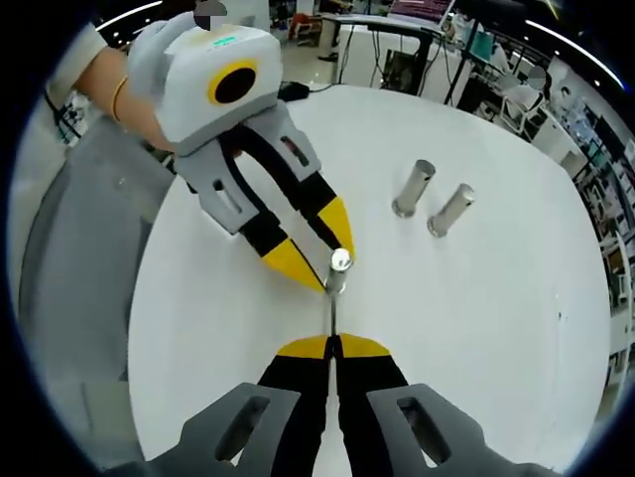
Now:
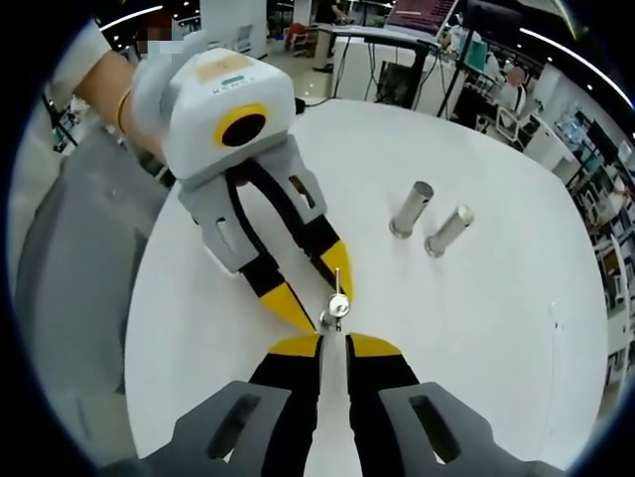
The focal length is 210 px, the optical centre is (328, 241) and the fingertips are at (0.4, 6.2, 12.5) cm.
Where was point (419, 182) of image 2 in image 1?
[420, 160]
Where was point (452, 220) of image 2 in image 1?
[455, 199]
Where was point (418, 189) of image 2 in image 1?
[419, 167]
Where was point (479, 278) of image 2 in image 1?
[483, 260]
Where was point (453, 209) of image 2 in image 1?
[456, 188]
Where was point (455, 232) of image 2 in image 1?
[457, 210]
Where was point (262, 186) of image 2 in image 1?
[255, 151]
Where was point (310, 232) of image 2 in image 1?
[305, 190]
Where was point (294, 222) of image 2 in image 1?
[288, 181]
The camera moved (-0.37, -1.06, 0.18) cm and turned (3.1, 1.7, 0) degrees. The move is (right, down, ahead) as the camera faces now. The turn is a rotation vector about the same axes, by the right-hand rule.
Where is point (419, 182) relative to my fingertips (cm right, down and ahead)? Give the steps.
Match in image 1: (420, 160)
Lens distortion: too large to triangulate
Depth by eye ≈ 16.6 cm
Right of the camera ≈ 7.9 cm
Down from the camera ≈ -5.2 cm
From the fingertips = (right, down, depth) − fingertips = (7.9, -5.2, 16.6) − (0.4, 6.2, 12.5) = (7.5, -11.4, 4.1) cm
Between the fingers? no
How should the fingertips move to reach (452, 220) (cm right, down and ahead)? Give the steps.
Match in image 1: (455, 199)
Lens distortion: too large to triangulate
Depth by eye ≈ 16.3 cm
Right of the camera ≈ 11.0 cm
Down from the camera ≈ -1.9 cm
From the fingertips = (right, down, depth) − fingertips = (11.0, -1.9, 16.3) − (0.4, 6.2, 12.5) = (10.6, -8.1, 3.8) cm
Between the fingers? no
